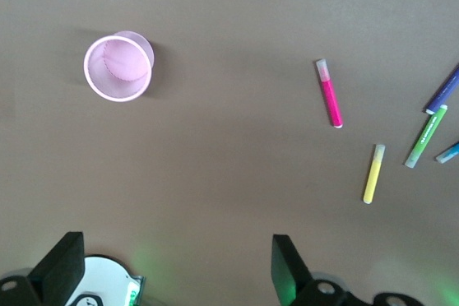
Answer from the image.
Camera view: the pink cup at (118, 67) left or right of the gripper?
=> left
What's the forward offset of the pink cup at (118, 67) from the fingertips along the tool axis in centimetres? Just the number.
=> 36.9
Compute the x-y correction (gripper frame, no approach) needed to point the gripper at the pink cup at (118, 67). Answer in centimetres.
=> left: 12.0, then up: 13.9
